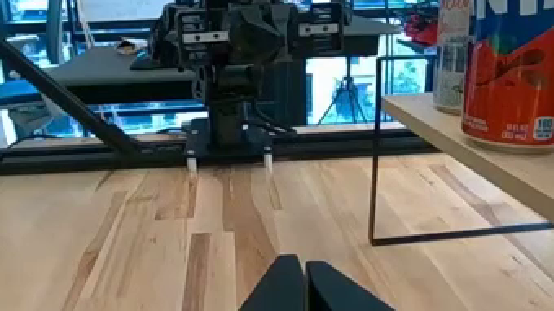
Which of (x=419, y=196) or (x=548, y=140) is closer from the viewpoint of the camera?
(x=548, y=140)

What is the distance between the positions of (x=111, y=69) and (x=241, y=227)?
867mm

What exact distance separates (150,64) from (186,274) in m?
0.881

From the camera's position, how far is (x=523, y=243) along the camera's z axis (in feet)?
1.686

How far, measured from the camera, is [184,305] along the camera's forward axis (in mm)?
423

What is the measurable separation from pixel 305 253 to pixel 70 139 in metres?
0.513

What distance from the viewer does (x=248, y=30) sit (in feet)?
1.799

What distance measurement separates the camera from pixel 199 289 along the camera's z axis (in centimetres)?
44.4

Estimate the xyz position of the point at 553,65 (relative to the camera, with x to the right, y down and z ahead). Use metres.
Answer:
(0.145, -0.047, 0.283)

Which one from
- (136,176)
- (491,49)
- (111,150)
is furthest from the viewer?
(111,150)

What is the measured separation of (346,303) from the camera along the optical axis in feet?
0.267

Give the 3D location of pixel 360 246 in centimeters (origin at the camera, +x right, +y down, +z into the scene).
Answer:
(8.1, 8.9, 51.3)

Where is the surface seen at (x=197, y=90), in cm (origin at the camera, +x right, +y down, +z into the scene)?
(-11.1, -9.0, 74.3)

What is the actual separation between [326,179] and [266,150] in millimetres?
107

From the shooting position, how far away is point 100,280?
462 millimetres

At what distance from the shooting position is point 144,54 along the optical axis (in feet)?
4.500

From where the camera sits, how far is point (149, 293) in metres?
0.440

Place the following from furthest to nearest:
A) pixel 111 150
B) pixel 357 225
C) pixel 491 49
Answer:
pixel 111 150
pixel 357 225
pixel 491 49

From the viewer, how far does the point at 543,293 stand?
427mm

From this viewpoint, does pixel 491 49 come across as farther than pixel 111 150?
No

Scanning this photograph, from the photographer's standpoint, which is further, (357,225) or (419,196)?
(419,196)

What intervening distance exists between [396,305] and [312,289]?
13.98 inches

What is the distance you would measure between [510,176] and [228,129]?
515 millimetres
